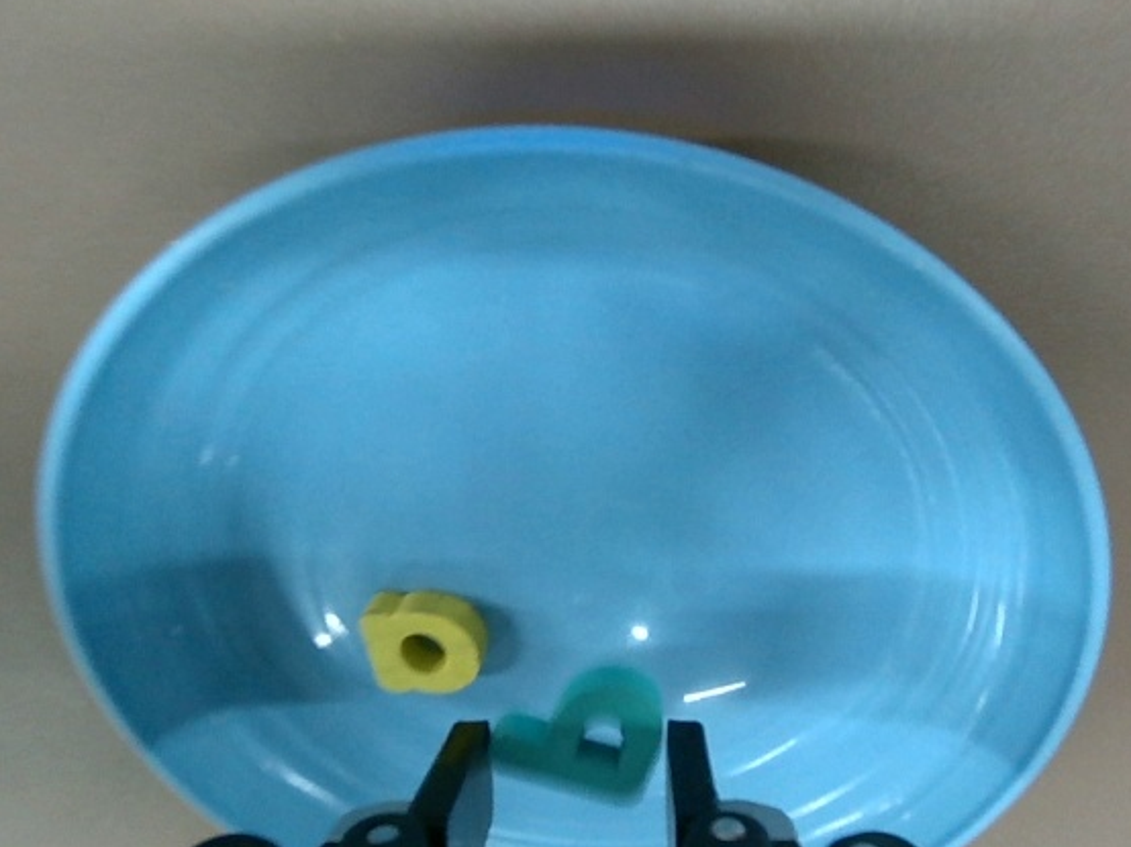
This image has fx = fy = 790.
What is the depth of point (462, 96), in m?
0.125
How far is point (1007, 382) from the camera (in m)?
0.125
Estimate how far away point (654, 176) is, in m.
0.116
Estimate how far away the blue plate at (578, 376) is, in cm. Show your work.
Actual span: about 17.7 cm
Edges: (41, 490), (1097, 490)
Span in the image = 1097 - 41 = 1056 px
Distance = focal length * actual span / span in the image = 790 * 17.7 / 1056 = 13.2 cm
